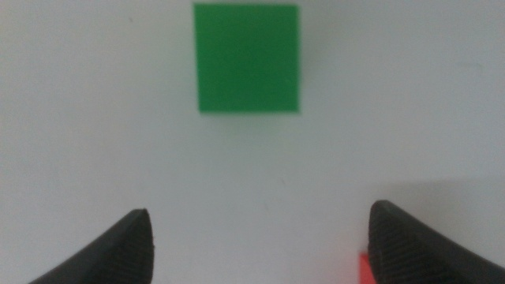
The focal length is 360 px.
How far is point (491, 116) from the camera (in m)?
0.243
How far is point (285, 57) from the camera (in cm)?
20.1
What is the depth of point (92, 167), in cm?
22.0
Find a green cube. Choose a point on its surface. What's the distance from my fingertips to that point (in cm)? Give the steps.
Where the fingertips would meet: pixel (264, 235), depth ≈ 11.9 cm
Green cube: pixel (246, 32), depth ≈ 19.2 cm
Forward = object depth − fingertip depth = 19.2 − 11.9 = 7.3 cm
Right of the fingertips ≈ -0.7 cm
Down from the fingertips ≈ -9.0 cm
Total distance = √(forward² + right² + down²) = √(7.3² + (-0.7)² + (-9.0)²) = 11.6 cm
